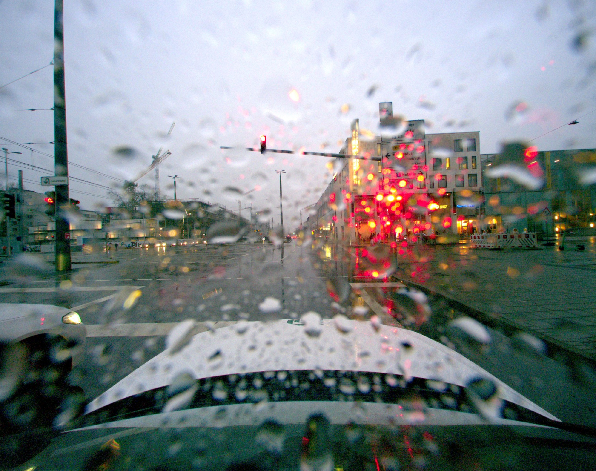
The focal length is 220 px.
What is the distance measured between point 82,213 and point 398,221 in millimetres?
54768

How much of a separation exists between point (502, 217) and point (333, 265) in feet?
135

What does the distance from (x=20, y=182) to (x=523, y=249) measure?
2739cm

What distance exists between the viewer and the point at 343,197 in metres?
51.0

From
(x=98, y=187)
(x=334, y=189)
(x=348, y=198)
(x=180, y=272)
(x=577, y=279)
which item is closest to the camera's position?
(x=577, y=279)

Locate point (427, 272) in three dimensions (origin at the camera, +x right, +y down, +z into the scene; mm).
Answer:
(4560, 1389, 8098)

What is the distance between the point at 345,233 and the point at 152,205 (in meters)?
67.6

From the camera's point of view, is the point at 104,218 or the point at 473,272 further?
the point at 104,218

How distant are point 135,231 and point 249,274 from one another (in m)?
74.9

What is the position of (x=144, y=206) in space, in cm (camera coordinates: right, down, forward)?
(-5257, -921, 7417)

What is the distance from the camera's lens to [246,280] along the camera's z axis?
7484 millimetres

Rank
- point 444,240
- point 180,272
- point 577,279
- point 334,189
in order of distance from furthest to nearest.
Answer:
1. point 334,189
2. point 444,240
3. point 180,272
4. point 577,279

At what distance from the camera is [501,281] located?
6.07m

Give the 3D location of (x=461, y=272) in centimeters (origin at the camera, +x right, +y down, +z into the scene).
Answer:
(561, 132, 784)

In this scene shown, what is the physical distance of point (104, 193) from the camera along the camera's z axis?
1096 cm

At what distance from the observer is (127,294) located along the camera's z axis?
6.07 m

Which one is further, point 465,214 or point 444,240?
point 465,214

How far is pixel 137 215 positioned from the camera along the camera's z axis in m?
78.3

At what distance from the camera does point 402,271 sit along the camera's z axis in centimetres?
844

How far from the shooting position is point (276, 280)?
292 inches

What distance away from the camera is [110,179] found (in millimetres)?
11033

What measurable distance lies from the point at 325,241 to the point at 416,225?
21009 millimetres

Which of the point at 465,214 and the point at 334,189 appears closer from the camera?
the point at 465,214
